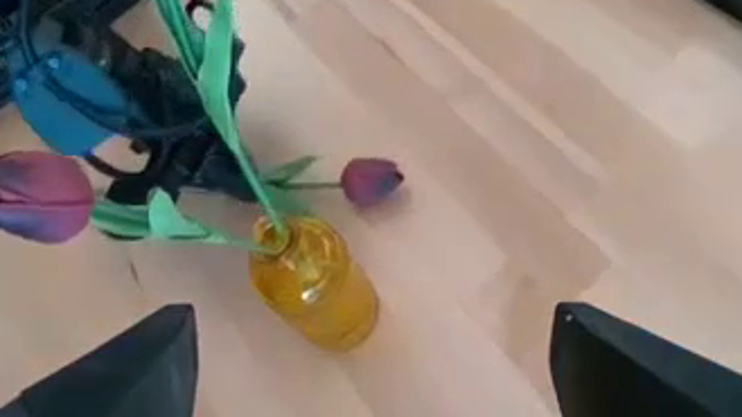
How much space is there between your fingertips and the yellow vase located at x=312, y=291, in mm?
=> 355 millimeters
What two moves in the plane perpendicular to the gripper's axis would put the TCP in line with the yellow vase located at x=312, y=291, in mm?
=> left: 8 millimeters, down: 153 millimeters
